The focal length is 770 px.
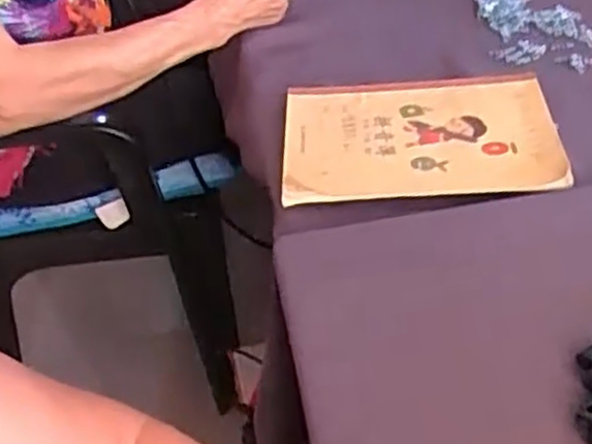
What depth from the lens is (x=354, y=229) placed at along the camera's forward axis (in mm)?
532

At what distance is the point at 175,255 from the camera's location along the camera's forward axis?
2.976 feet

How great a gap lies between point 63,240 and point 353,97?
0.42m

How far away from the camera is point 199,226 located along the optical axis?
2.893ft

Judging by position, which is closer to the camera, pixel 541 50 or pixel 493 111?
pixel 493 111

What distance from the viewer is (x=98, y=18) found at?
0.94m

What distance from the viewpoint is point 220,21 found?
74.9cm

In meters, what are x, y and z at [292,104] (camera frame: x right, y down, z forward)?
(-0.003, -0.101, 0.667)

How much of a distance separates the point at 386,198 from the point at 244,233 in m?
0.40

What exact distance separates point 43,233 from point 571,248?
0.63 meters

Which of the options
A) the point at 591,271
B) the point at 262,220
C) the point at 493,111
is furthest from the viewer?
the point at 262,220

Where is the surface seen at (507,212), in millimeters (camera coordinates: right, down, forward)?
(146, -7, 540)

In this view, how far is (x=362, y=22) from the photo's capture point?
2.658ft

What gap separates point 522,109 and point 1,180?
54.2 centimetres

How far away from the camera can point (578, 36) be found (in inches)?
29.35

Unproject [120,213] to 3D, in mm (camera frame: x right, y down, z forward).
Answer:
(-202, -10, 885)

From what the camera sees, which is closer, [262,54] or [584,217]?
[584,217]

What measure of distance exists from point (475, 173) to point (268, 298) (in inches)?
16.78

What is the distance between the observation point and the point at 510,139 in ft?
2.00

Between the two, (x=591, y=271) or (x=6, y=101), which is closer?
(x=591, y=271)

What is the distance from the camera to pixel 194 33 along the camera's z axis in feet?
2.42

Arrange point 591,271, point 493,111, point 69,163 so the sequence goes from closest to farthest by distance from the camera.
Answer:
point 591,271 → point 493,111 → point 69,163

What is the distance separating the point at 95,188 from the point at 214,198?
0.14 metres
